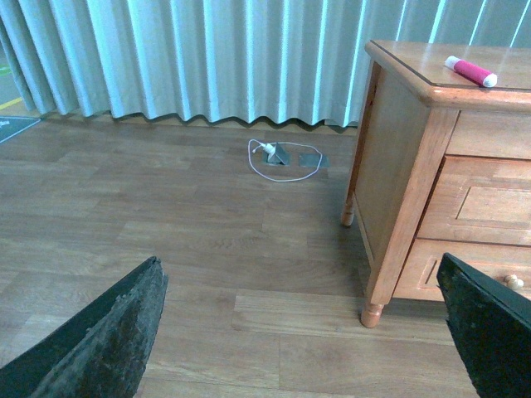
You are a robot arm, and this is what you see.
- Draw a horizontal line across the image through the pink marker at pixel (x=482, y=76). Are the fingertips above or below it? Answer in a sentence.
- In the image, the fingertips are below the pink marker at pixel (x=482, y=76).
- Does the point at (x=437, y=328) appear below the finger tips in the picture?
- Yes.
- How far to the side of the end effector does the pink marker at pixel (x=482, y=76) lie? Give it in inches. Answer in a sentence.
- Compared with the fingertips, the pink marker at pixel (x=482, y=76) sits off to the side by 10in to the right.
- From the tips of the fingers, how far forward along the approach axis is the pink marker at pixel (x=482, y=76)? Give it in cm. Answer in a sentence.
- Ignoring sideways offset, the pink marker at pixel (x=482, y=76) is ahead of the fingertips along the approach axis by 35cm.
